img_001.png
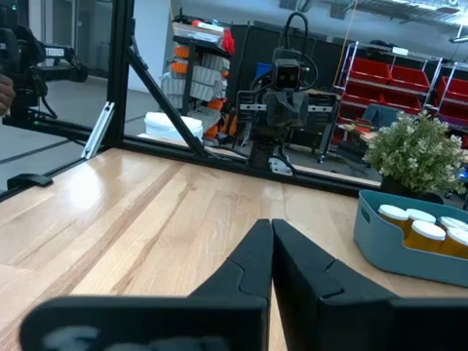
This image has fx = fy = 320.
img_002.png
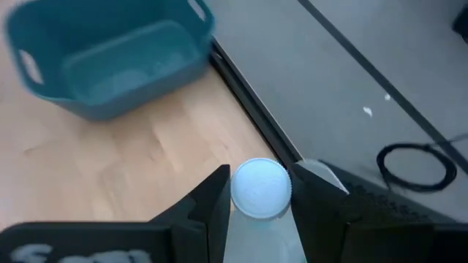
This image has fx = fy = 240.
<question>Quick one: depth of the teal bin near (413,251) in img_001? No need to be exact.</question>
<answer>Estimated at 0.43 metres.</answer>
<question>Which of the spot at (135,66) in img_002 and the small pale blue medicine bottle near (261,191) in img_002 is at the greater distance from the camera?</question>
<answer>The spot at (135,66) in img_002, it's more distant.</answer>
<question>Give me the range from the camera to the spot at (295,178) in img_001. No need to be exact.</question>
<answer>Somewhere near 0.75 metres.</answer>
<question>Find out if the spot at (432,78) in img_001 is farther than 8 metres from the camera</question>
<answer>No.</answer>
